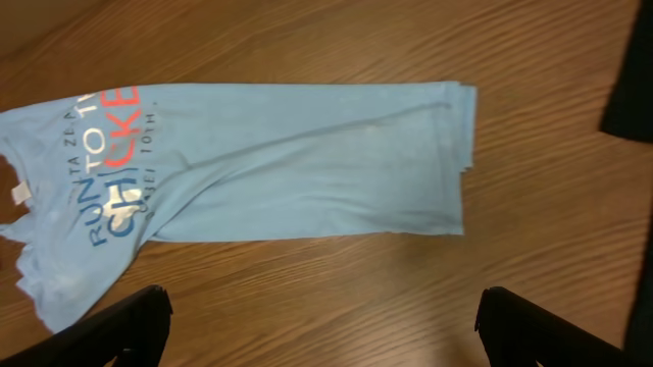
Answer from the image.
| forward reach from the gripper tips to the T-shirt at <168, 162> (cm) | 36.9 |
| left/right shift for the T-shirt at <168, 162> (cm; positive means right) | -22.5 |
